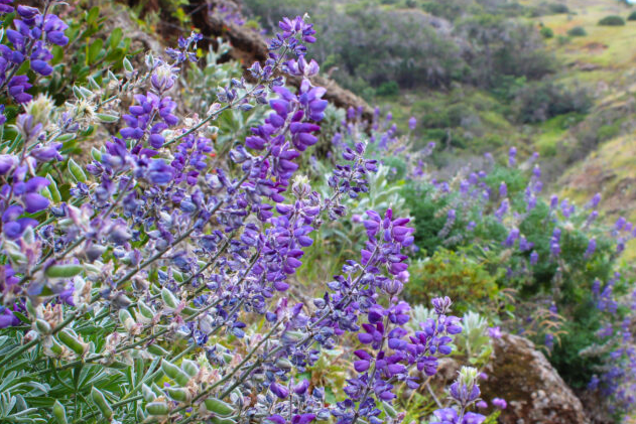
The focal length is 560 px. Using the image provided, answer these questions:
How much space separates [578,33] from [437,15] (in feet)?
49.3

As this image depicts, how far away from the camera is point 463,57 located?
3777 cm

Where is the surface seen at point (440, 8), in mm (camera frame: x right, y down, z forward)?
(9887, -16206, 44479)

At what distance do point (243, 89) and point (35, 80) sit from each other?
1.62m

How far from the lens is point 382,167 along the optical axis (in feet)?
16.6

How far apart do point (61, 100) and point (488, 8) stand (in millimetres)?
57156

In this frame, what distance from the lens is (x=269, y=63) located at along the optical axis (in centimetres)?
140

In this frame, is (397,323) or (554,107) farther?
(554,107)

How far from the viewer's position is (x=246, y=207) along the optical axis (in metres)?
1.17

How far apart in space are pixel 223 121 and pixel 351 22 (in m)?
29.8

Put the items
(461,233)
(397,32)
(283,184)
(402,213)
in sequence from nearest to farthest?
(283,184)
(402,213)
(461,233)
(397,32)

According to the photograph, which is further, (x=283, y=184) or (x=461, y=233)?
(x=461, y=233)

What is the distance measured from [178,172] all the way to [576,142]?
32.3 m

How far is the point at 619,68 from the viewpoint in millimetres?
39630

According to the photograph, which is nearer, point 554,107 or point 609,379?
point 609,379

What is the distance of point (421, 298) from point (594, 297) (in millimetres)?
2453

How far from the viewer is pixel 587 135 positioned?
29.7 metres

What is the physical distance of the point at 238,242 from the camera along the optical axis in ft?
4.25

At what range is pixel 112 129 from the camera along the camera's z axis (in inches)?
134

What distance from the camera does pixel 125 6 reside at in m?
5.46

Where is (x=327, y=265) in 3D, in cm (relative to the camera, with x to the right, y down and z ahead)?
(7, 38, 401)

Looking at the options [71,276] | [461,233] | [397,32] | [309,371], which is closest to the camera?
[71,276]

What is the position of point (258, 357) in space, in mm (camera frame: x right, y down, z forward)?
(-126, 317, 1235)
